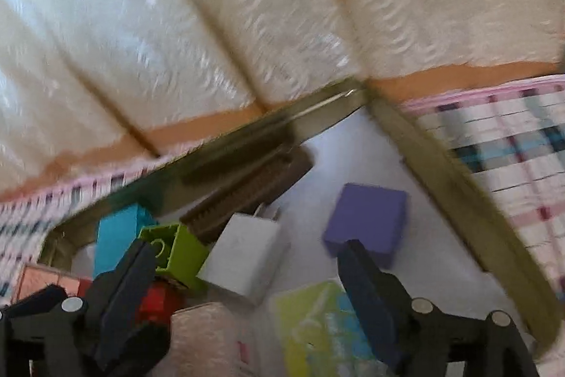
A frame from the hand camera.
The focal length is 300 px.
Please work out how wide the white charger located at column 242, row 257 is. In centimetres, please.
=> About 3.9 cm.
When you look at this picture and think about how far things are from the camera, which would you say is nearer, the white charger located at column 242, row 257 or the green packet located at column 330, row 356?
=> The green packet.
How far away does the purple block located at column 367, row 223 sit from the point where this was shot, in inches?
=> About 5.7 in.
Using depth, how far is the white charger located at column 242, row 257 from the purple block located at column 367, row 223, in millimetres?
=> About 71 mm.
